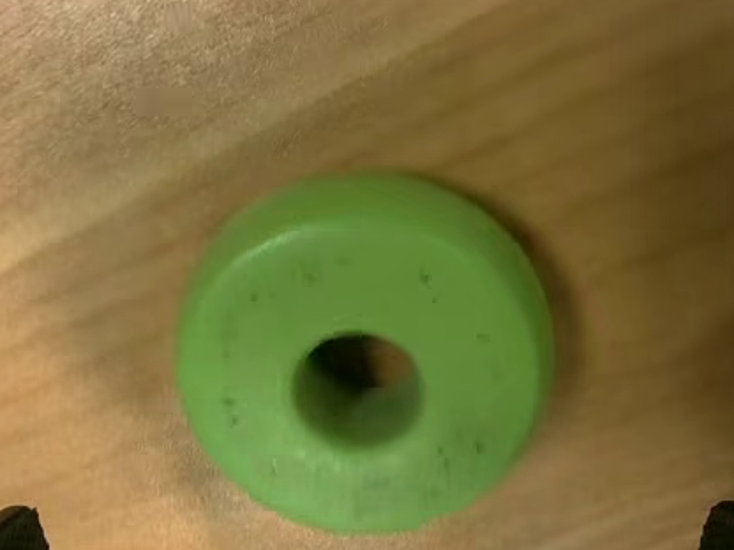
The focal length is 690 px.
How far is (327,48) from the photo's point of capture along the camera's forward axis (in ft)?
0.307

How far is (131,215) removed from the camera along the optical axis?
4.08 inches

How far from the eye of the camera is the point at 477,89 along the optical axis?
0.311 feet

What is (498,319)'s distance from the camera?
0.280 feet

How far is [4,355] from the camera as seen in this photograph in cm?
11.4

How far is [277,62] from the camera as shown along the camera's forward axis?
9.5 cm

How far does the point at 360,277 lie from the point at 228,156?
1.17 inches

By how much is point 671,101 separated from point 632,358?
3.9 centimetres

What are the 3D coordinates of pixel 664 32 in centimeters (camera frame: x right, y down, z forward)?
(3.9, -3.1, 9.1)

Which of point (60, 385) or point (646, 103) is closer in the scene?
point (646, 103)

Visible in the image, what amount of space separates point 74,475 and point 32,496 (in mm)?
10

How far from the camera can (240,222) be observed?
91 millimetres

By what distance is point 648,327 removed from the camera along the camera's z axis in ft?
0.347

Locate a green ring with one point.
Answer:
[251,346]

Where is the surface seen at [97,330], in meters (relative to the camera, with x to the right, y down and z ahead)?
(-0.043, 0.009, 0.111)

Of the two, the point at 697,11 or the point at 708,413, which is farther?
the point at 708,413
